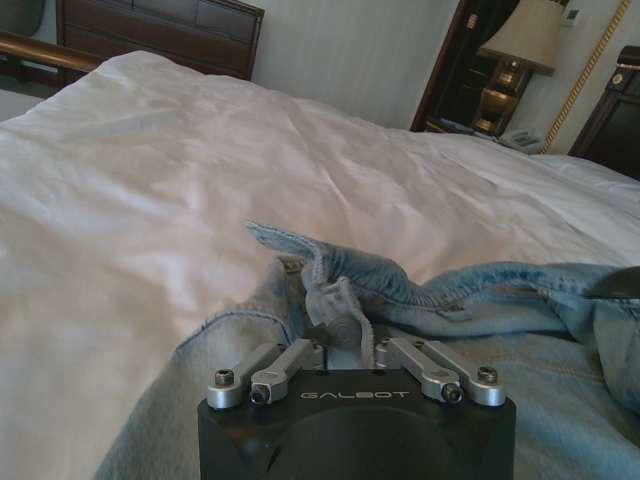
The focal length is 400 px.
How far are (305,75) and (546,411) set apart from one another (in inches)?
132.86

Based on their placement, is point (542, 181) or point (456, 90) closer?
point (542, 181)

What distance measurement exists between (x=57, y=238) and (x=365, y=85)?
3.461 metres

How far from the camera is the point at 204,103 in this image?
92.4 centimetres

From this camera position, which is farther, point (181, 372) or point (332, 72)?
point (332, 72)

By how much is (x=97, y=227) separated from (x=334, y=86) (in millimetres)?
3323

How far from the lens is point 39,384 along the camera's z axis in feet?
0.696

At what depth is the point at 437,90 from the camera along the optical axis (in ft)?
11.442

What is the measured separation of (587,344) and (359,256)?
0.295 m

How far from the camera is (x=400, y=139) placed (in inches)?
54.50

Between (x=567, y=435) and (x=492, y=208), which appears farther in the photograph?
(x=492, y=208)

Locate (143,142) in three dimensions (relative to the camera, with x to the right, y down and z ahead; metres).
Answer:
(-0.261, -0.150, 0.576)

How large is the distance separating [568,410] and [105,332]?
336 millimetres

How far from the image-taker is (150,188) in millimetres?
435

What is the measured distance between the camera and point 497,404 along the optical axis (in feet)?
0.456

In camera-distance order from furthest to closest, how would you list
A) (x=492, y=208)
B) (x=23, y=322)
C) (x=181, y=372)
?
(x=492, y=208), (x=23, y=322), (x=181, y=372)

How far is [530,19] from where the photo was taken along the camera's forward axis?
2080mm

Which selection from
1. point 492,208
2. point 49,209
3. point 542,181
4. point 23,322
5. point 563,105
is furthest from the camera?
point 563,105

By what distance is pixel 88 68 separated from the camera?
120.3 centimetres

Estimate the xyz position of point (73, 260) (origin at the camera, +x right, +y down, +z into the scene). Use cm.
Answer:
(-20.0, 1.3, 31.6)

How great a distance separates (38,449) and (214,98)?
928mm

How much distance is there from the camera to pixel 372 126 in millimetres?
1443

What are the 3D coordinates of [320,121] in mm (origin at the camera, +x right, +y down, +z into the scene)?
(-3, -348, 1117)
